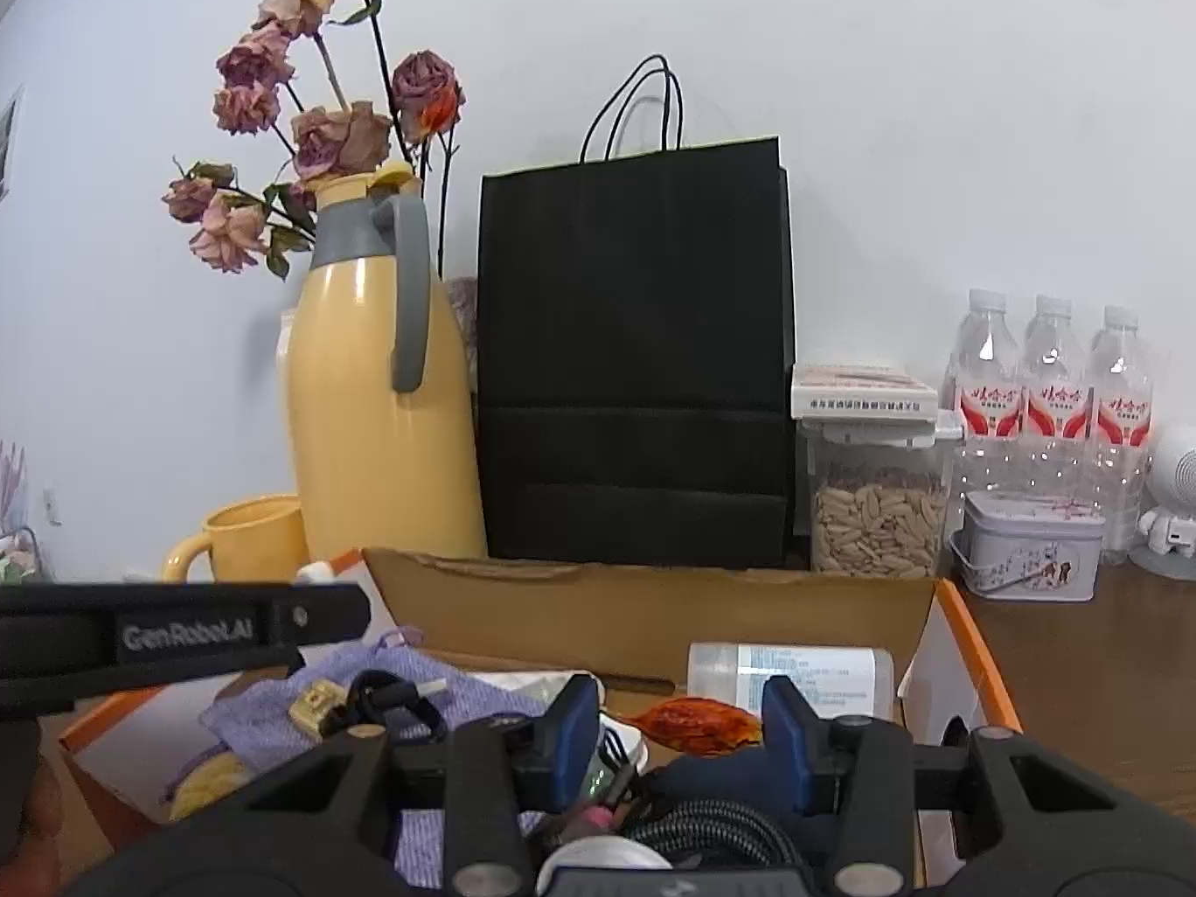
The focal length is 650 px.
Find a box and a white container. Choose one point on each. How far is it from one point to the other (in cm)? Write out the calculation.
Box: at (628, 625), depth: about 33.6 cm
White container: at (842, 680), depth: about 24.9 cm
Offset across the image: about 9.2 cm
Depth offset = 33.6 - 24.9 = 8.7 cm
Total distance = sqrt(offset across the image^2 + depth offset^2) = sqrt(9.2^2 + 8.7^2) = 12.7 cm
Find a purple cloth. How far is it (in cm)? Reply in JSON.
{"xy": [253, 728], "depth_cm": 19.6}
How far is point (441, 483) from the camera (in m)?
0.423
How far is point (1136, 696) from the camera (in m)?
0.302
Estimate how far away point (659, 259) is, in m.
0.451
